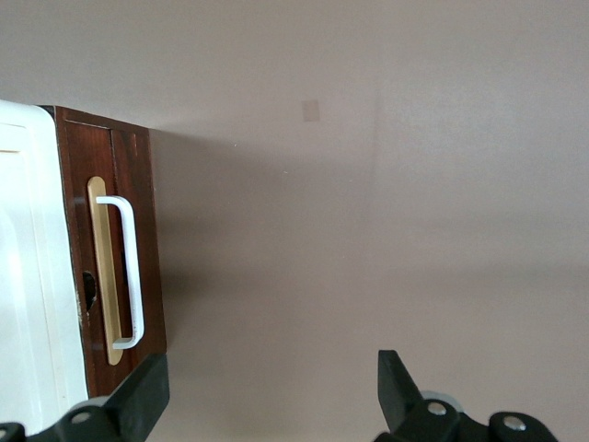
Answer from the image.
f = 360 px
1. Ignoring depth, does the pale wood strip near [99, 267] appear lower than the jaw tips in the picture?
no
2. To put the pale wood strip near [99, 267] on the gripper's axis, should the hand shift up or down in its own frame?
down
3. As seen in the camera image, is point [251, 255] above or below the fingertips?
above
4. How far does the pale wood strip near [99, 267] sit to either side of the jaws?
7.5 in left
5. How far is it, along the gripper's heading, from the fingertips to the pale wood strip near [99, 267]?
8.1 in
